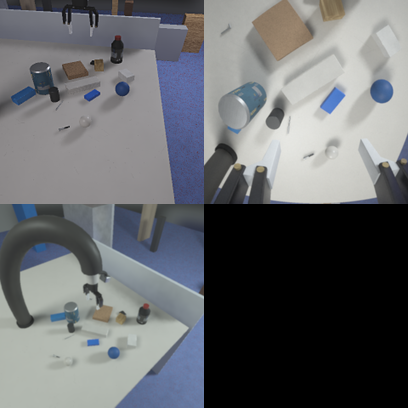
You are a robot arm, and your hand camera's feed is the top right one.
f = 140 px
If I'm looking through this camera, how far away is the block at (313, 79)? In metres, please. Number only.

0.286

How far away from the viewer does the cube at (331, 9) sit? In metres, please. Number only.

0.221

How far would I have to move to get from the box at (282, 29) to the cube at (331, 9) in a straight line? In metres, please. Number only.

0.109

